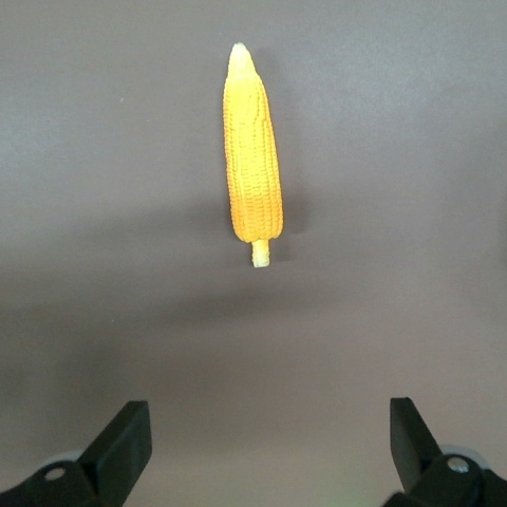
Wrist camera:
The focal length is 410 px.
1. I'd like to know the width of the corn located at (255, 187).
The physical width of the corn located at (255, 187) comes out to 1.9in.
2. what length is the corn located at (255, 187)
Physically, the corn located at (255, 187) is about 8.2in in length.
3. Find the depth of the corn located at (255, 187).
The distance from the camera to the corn located at (255, 187) is 15.0in.
